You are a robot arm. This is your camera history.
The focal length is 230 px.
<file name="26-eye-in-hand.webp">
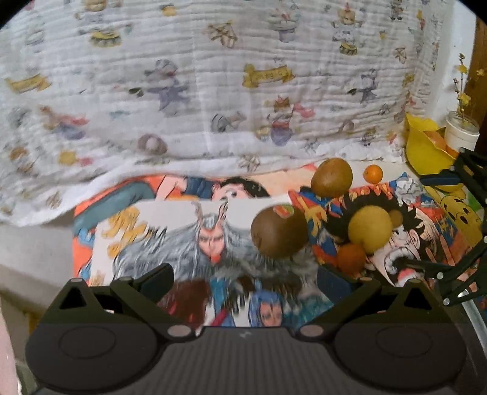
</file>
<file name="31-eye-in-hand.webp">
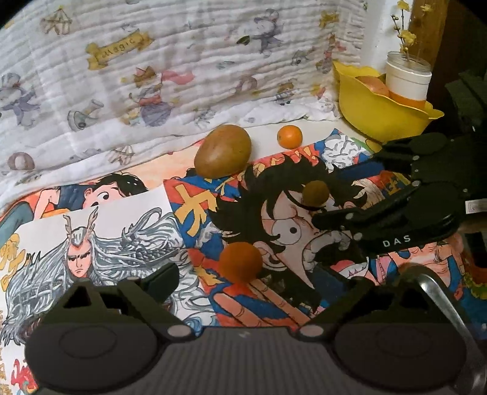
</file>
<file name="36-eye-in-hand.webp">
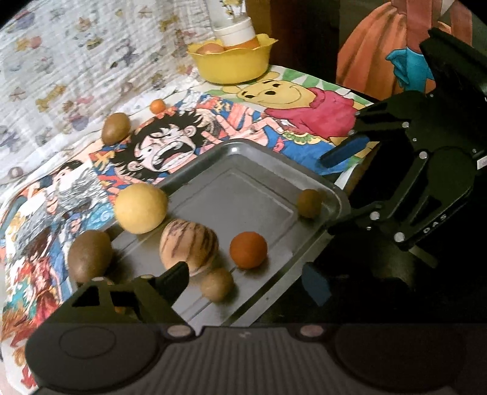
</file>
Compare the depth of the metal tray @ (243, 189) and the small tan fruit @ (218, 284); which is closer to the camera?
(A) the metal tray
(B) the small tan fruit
(B) the small tan fruit
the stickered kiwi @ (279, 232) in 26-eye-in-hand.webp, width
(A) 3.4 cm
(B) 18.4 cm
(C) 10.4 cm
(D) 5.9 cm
(D) 5.9 cm
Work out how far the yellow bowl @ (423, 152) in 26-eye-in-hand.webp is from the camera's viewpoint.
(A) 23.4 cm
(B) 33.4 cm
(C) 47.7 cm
(B) 33.4 cm
